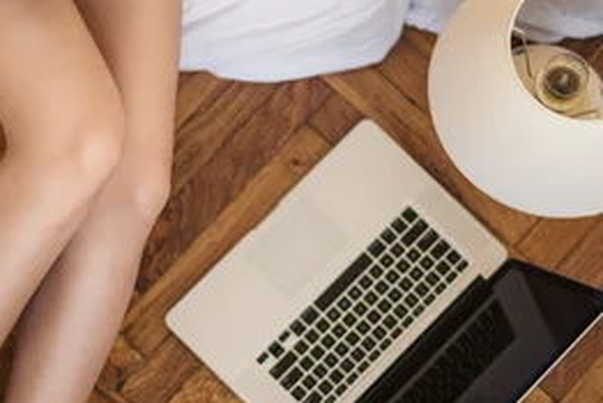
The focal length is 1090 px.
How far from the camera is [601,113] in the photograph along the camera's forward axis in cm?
110

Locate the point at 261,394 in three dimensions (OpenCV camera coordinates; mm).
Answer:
(-47, 224, 1254)

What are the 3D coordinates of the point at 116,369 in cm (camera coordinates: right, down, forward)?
(-22, 20, 129)

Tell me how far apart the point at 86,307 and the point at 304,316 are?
266mm

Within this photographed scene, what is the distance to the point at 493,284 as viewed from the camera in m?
1.29

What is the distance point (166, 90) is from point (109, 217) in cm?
14

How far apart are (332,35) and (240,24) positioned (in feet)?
0.35

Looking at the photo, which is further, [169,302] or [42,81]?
[169,302]

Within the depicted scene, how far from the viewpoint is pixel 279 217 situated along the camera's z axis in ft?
4.26

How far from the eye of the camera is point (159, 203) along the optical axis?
3.76ft

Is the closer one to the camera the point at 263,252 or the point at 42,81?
the point at 42,81

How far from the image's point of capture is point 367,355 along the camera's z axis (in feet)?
4.11

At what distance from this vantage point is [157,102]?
43.8 inches

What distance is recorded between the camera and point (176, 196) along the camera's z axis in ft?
4.39

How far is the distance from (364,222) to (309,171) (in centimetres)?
10

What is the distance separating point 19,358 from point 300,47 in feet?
1.54

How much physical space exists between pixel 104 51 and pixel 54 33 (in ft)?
0.29

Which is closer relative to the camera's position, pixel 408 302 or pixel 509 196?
pixel 509 196

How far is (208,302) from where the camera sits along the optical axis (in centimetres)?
128

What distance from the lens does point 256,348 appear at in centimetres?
126

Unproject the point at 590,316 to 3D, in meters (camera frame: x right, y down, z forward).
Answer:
(0.33, 0.13, 1.29)
